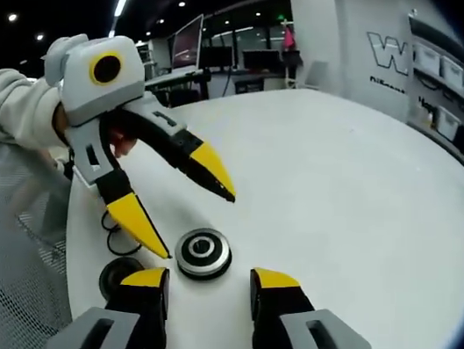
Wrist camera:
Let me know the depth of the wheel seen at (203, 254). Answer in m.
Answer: 0.124 m
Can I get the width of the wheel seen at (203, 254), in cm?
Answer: 4.1 cm
